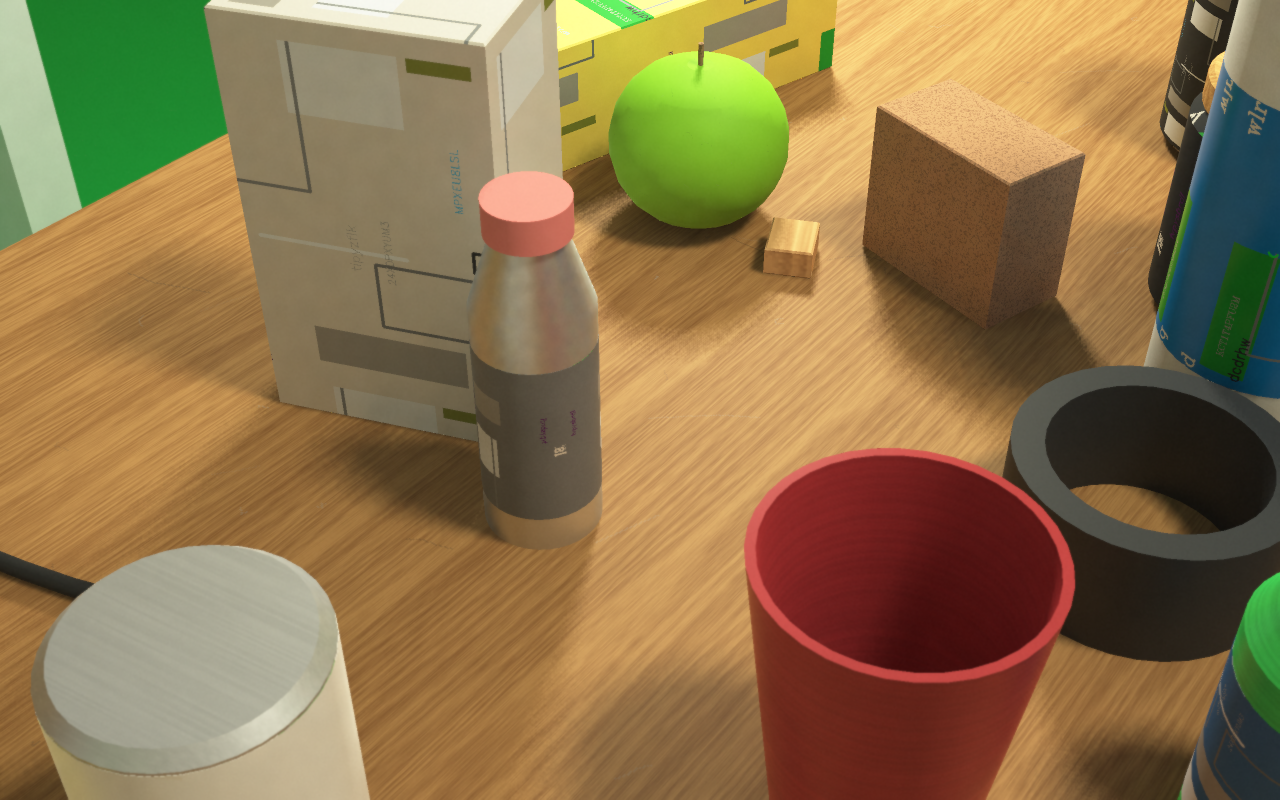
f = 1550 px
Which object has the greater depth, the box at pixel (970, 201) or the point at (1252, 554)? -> The farther one is the box at pixel (970, 201).
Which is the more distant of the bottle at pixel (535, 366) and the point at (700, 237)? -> The point at (700, 237) lies farther out.
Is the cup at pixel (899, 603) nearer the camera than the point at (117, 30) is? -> yes
